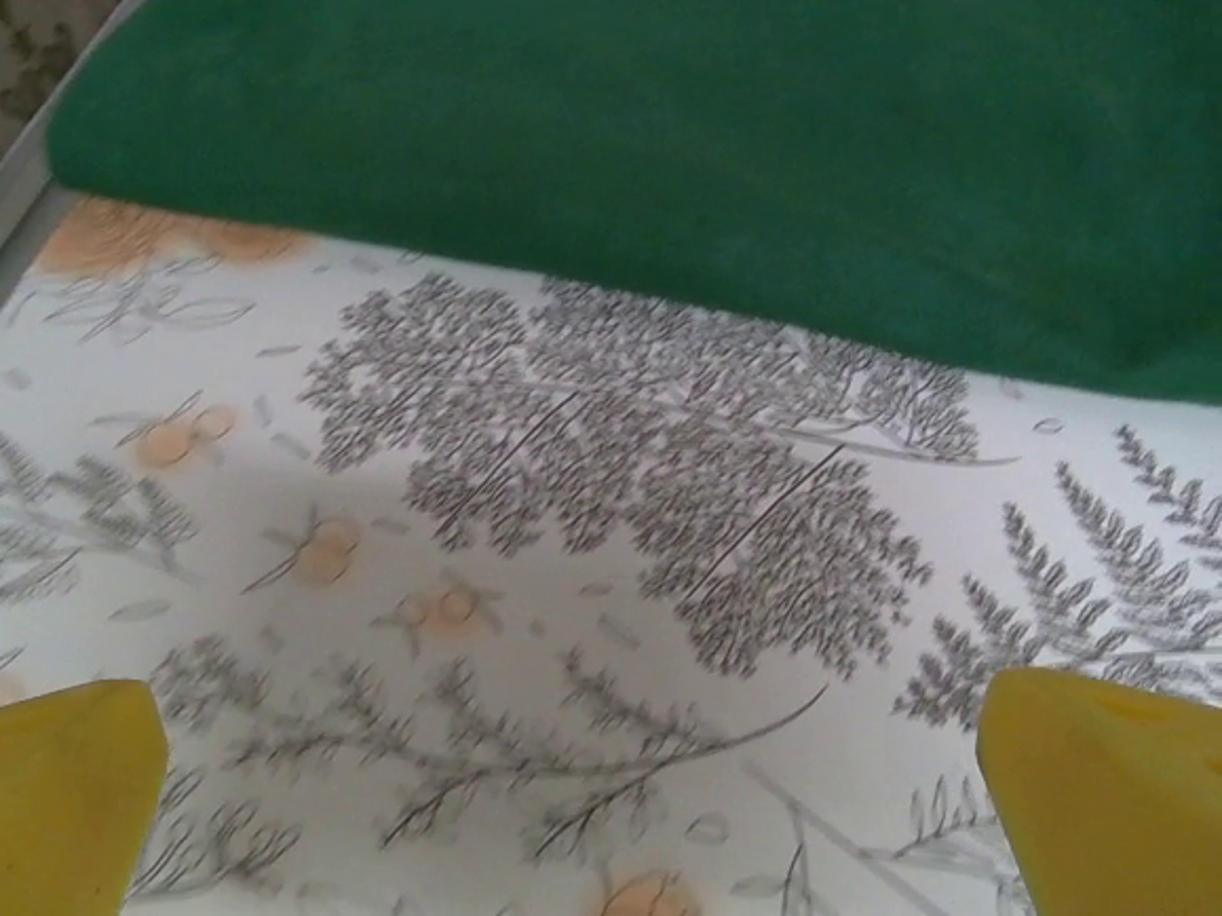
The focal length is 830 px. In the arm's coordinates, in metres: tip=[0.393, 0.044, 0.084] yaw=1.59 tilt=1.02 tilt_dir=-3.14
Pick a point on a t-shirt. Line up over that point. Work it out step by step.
T-shirt: at (716, 93)
Going straight down, the gripper lands at: (560, 794)
Error right in the image ≈ 0.041 m
Error up in the image ≈ 0.164 m
Image right, in the arm's axes = (cos(yaw), sin(yaw)) = (cos(1.59), sin(1.59)) = (-0.019, 1.000)
Image up, in the arm's axes = (-sin(yaw), cos(yaw)) = (-1.000, -0.019)
Move = error right × image right + error up × image up = 0.041 × (-0.019, 1.000) + 0.164 × (-1.000, -0.019) = (-0.165, 0.038) m
New position = tip + move = (0.393, 0.044) + (-0.165, 0.038) = (0.228, 0.082) m
Distance to move = √((-0.165)² + 0.038²) = 0.169 m
Lined up already (within 0.02 m)? 0.169 ≥ 0.02, so no
